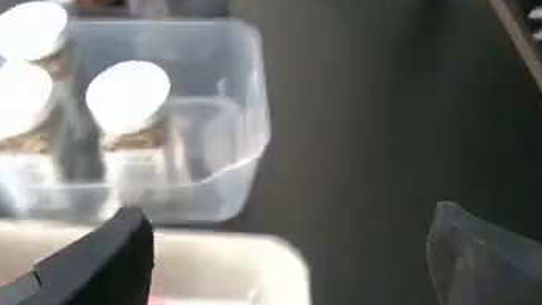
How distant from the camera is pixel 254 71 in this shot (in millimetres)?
369

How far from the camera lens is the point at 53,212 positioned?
34.6 centimetres

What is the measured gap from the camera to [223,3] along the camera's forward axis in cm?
42.6

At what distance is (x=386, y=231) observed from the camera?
0.384 m

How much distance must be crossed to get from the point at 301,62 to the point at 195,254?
0.862 ft

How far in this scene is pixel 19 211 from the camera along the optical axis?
34.5 centimetres

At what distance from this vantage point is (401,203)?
0.400m

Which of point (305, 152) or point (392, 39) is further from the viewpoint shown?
point (392, 39)

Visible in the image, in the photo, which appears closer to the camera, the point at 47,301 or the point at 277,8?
the point at 47,301

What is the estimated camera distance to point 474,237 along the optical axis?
88 millimetres

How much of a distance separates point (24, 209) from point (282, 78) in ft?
0.828

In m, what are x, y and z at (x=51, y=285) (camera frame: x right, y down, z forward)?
(-0.030, 0.018, 0.067)

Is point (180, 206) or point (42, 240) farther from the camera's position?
point (180, 206)

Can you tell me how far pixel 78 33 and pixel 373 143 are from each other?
25.9 centimetres

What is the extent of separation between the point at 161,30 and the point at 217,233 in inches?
6.39

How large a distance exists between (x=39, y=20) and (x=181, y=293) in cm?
20.5

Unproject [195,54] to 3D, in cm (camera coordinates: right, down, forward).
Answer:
(-6.2, -8.0, 40.8)

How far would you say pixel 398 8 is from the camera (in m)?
0.559

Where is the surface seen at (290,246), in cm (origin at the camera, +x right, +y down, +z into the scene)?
(1.3, 6.9, 36.8)

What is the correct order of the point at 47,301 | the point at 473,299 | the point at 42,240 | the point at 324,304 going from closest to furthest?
the point at 47,301 → the point at 473,299 → the point at 42,240 → the point at 324,304

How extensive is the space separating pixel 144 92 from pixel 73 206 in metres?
0.103

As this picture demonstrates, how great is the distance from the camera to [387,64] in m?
0.501

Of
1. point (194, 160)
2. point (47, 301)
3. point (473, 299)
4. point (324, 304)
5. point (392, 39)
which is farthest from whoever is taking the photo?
point (392, 39)
